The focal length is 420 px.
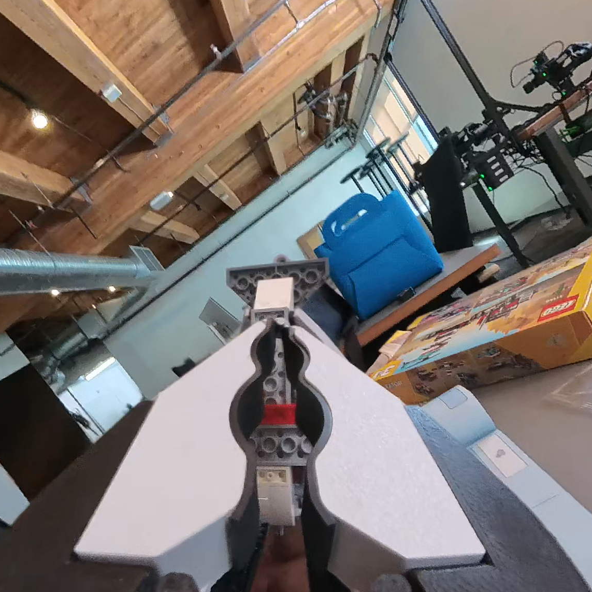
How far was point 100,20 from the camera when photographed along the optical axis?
348.4cm

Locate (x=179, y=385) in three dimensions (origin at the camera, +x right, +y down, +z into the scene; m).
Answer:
(-0.028, 0.023, 0.097)

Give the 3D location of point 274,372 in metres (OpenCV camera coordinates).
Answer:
(-0.008, 0.029, 0.145)

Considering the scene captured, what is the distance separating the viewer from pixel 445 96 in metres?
5.14

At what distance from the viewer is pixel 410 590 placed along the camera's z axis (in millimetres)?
55

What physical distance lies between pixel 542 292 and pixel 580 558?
0.29m

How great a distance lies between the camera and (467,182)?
2.90 meters

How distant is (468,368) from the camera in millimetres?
430

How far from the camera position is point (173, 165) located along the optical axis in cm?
502.8

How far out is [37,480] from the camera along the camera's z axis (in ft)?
6.86

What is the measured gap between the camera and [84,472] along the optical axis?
2.82 inches

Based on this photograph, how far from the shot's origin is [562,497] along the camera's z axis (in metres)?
0.24

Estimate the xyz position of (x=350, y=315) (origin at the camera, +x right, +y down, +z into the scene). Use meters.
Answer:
(0.177, 0.084, 1.413)
